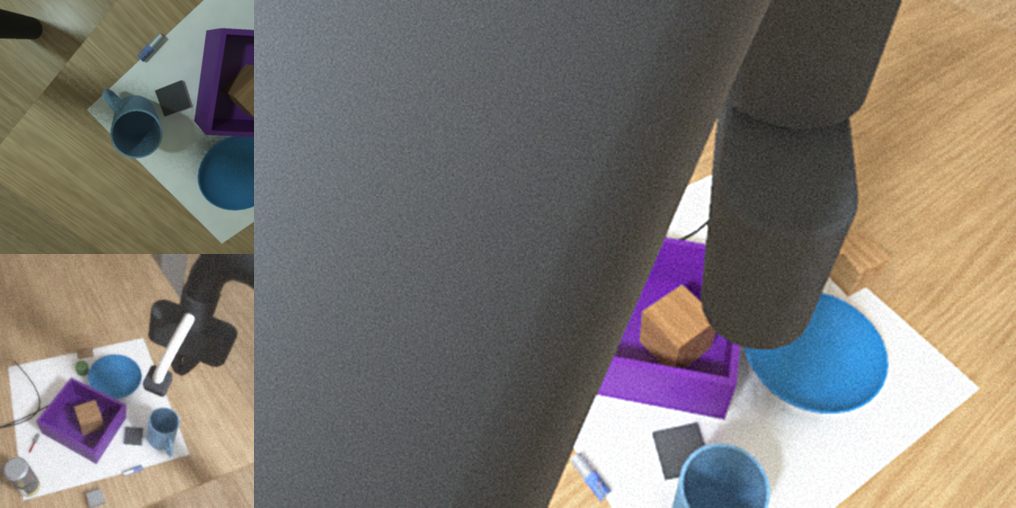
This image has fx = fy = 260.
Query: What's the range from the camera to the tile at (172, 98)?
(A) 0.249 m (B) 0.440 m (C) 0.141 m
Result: B
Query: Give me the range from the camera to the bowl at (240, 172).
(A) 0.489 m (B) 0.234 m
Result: A
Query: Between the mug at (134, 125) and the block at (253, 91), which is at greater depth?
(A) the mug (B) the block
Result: A
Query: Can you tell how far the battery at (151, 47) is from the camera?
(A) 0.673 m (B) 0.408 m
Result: B
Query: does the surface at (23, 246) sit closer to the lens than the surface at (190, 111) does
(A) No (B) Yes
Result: A
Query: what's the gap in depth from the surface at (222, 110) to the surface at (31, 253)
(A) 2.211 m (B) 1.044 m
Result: B
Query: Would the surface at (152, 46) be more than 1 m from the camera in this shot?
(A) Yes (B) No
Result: B
